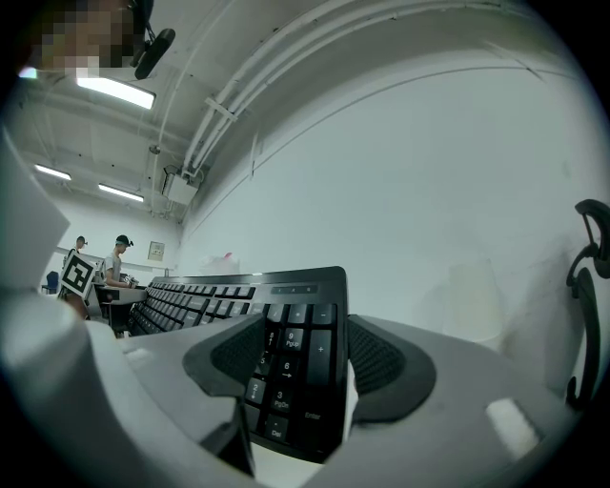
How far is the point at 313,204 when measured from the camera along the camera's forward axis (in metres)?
0.736

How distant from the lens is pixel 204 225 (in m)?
2.072

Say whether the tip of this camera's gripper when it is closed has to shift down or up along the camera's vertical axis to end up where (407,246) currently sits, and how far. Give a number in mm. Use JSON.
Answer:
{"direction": "up", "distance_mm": 38}

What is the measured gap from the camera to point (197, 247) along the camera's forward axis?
2118 millimetres

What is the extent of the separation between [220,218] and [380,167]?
1.710 m

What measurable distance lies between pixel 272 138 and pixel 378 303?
1.676 metres

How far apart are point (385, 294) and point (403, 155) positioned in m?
0.567

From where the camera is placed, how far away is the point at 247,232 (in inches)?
43.43

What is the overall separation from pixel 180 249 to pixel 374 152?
516.3 cm

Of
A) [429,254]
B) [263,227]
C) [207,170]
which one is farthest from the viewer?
[207,170]

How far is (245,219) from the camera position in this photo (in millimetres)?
1168

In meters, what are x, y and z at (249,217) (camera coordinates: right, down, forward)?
(-0.458, -0.198, 1.131)

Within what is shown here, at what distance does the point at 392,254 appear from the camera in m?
0.467

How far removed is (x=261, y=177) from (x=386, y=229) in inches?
41.71

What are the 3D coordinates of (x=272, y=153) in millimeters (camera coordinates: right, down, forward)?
(-285, -761, 1118)

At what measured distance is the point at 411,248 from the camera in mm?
430

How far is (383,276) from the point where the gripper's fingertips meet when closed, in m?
0.469

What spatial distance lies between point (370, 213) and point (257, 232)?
2.489 ft

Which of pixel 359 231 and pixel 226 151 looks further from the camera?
pixel 226 151

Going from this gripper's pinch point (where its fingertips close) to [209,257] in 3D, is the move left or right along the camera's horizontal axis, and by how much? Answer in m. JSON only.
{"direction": "left", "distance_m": 0.696}

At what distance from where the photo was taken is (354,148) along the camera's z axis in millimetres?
643

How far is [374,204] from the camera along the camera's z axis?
0.540 metres

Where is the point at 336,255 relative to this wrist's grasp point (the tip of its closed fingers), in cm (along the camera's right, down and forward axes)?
(14.2, 0.6, 49.3)

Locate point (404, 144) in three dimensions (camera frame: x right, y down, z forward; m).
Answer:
(0.436, -0.428, 0.486)

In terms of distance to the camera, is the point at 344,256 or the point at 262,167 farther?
the point at 262,167

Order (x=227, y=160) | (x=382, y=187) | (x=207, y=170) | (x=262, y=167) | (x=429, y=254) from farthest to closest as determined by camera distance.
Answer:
(x=207, y=170) → (x=227, y=160) → (x=262, y=167) → (x=382, y=187) → (x=429, y=254)

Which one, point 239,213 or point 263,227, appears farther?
point 239,213
